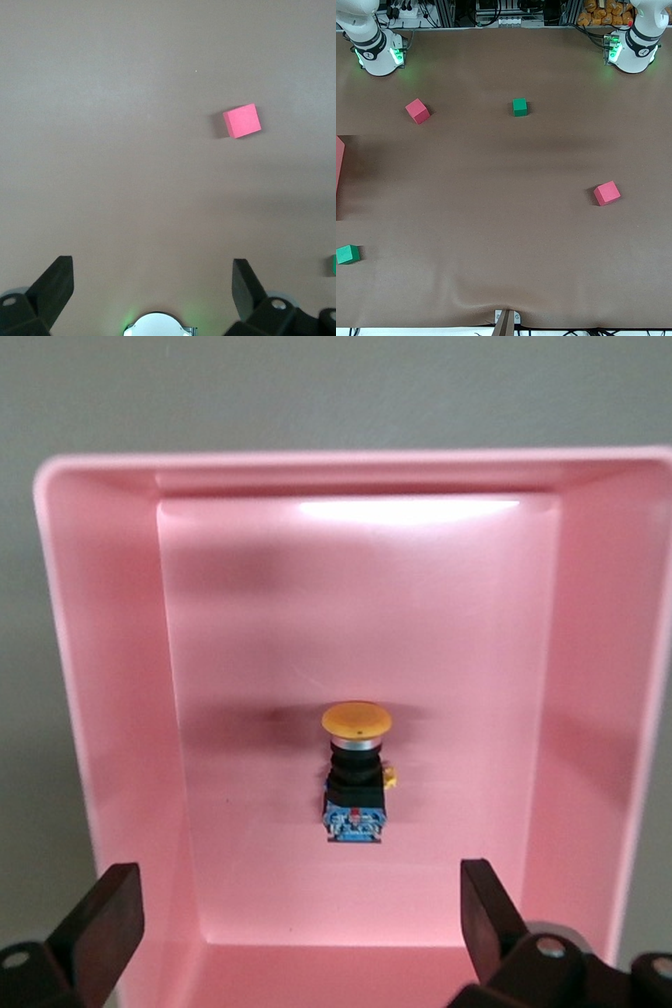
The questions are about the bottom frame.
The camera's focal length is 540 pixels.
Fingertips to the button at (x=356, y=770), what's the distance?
5.7 inches
